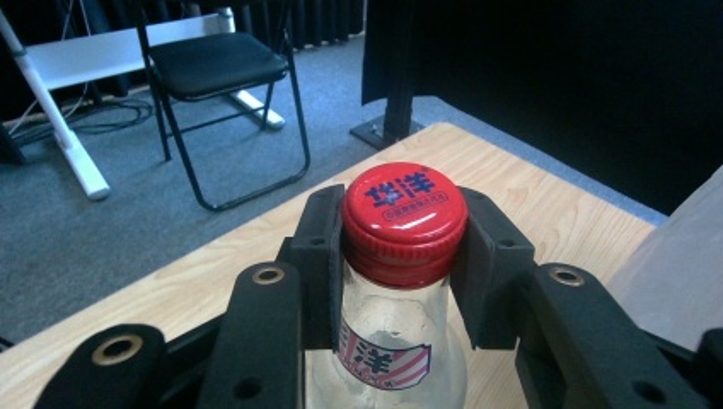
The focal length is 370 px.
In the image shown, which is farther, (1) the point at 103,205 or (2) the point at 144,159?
(2) the point at 144,159

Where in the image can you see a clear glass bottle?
(393, 350)

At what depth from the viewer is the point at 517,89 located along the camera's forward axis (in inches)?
51.70

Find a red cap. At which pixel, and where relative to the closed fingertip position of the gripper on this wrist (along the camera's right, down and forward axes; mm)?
[404, 212], offset (1, -6, -27)

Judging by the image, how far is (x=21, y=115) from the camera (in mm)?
1499

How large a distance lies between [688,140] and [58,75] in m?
2.06

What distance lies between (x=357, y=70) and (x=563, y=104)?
1237 mm

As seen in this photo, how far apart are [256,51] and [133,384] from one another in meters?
1.32

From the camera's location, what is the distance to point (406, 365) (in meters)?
0.10

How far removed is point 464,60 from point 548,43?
32.4 cm

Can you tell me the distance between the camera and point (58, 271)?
106.6 cm

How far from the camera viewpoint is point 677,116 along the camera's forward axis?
100.6 centimetres

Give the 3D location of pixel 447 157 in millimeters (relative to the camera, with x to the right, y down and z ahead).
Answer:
(126, -70, 545)

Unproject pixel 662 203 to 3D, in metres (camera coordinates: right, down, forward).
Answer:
(0.924, -0.004, 1.127)

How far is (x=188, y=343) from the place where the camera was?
0.06 m

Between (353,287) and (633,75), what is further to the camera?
(633,75)

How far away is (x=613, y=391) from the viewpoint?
0.05 metres

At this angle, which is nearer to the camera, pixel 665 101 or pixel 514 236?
pixel 514 236

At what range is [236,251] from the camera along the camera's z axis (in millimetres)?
395
